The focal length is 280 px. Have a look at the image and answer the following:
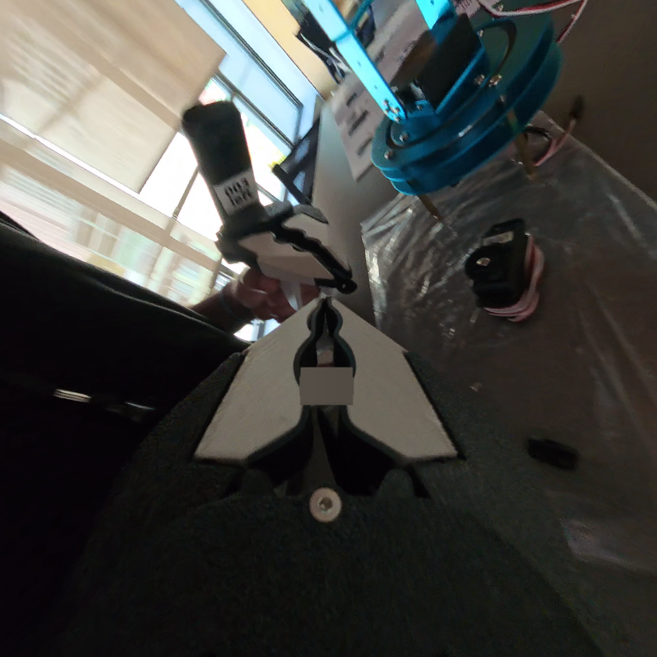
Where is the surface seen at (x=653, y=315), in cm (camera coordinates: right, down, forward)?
(14.9, -0.6, 12.6)

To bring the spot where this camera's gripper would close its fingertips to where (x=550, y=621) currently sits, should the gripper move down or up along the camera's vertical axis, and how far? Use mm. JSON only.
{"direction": "down", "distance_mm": 56}

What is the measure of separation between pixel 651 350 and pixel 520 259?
0.220 feet

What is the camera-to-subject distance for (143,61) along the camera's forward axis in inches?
84.01

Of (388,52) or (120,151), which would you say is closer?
(388,52)

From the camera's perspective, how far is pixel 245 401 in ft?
0.25

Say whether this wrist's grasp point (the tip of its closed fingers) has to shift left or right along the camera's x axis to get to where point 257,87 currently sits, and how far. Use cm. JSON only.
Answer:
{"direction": "left", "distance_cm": 92.9}

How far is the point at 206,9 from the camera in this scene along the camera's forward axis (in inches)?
129.66

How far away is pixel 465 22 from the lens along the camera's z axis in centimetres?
15.9

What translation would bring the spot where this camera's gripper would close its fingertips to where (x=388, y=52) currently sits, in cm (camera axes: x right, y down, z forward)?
(10.4, -45.7, 31.8)

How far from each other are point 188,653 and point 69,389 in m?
0.26

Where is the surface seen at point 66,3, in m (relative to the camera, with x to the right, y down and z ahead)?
(-1.757, -2.179, 1.847)

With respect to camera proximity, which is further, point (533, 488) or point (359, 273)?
point (359, 273)

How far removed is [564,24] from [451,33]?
16.6 centimetres

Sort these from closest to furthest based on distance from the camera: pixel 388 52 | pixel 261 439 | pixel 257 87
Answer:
1. pixel 261 439
2. pixel 388 52
3. pixel 257 87

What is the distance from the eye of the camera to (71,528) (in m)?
0.19

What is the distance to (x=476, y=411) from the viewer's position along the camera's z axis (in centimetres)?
7.4

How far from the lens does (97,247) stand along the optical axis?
177.7 cm

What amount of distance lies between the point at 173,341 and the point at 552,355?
0.32 metres

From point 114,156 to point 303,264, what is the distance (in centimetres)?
247.3

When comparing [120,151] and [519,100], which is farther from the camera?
[120,151]

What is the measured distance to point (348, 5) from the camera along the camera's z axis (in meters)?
4.30

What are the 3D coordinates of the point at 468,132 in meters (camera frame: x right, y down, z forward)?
(0.083, -0.116, 0.163)

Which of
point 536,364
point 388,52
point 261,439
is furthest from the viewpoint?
point 388,52

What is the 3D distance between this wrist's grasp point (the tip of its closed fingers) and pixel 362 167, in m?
0.33

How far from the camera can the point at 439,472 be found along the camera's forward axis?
61 mm

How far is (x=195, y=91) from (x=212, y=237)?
55.19 inches
